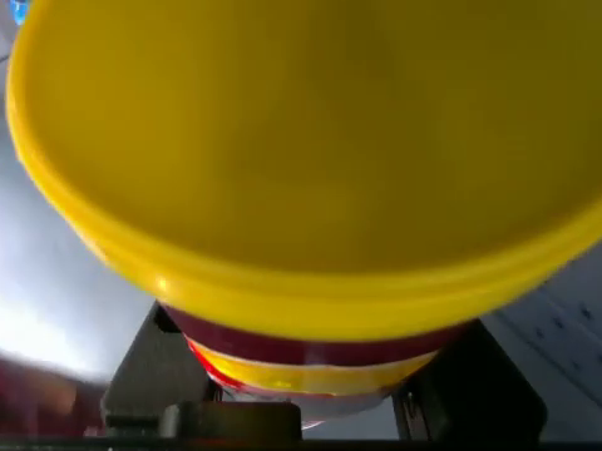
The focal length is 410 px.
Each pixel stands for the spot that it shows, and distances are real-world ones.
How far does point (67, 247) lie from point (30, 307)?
5.1 centimetres

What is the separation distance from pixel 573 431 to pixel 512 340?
5.5 cm

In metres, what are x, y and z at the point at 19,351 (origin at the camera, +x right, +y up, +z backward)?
(-0.193, -0.086, -0.264)

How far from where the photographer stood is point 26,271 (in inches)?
11.51

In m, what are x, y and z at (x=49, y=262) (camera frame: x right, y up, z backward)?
(-0.192, -0.028, -0.296)

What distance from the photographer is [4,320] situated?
274 millimetres

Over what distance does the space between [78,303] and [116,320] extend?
0.108 ft

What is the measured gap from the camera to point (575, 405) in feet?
0.846

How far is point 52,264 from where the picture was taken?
0.295 metres

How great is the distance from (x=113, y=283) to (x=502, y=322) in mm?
268

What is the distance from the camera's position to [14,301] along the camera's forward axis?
0.281 metres

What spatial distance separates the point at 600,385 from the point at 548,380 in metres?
0.024

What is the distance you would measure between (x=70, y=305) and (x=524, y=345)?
306 millimetres

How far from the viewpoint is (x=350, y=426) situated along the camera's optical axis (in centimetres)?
24.4

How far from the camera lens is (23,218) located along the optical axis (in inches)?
12.41

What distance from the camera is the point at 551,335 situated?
0.258 meters

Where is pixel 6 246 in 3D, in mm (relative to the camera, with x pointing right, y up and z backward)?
(-231, -16, -302)

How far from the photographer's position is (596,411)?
0.841ft
